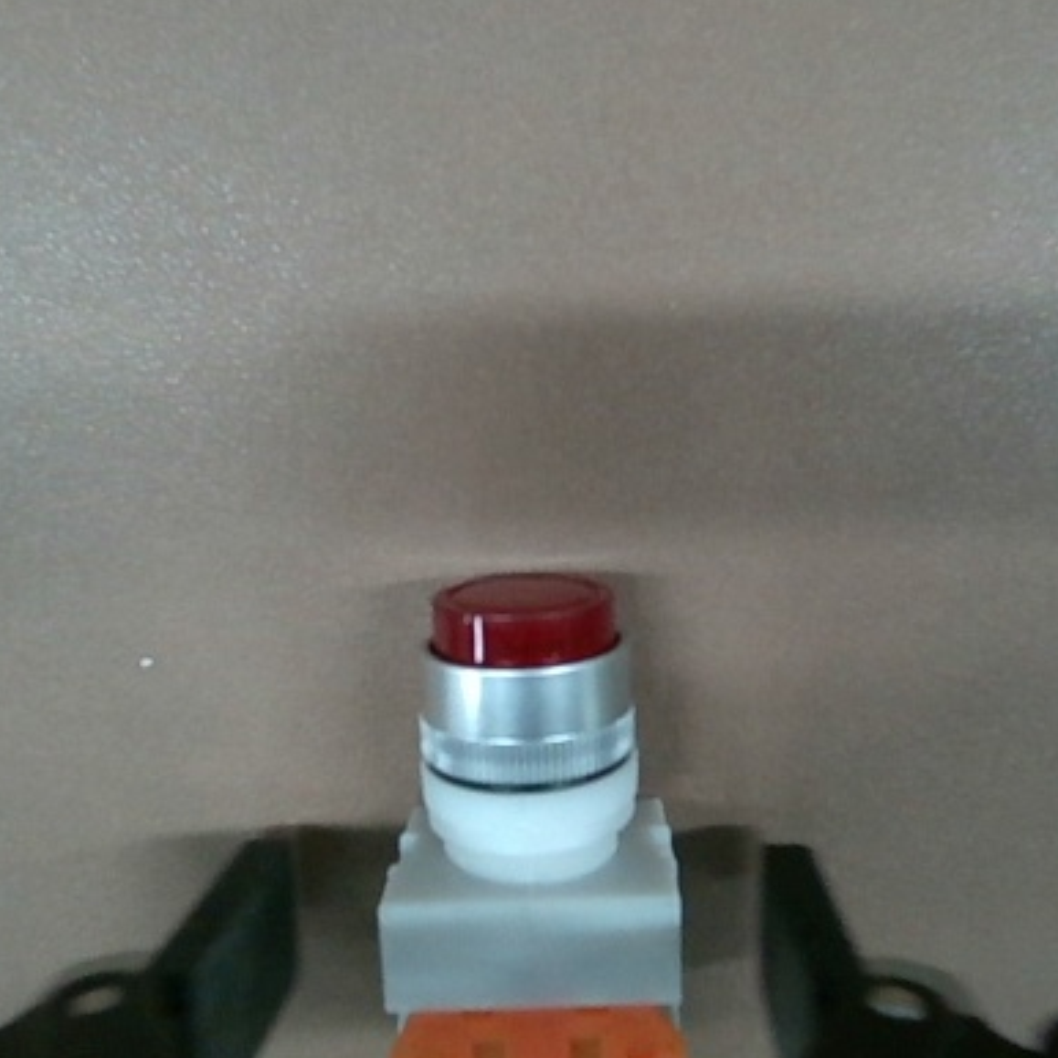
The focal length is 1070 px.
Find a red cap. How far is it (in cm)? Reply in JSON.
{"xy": [519, 620], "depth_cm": 12.8}
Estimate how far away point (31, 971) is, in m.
0.156
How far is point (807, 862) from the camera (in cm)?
14.8
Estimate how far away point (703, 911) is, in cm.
16.0
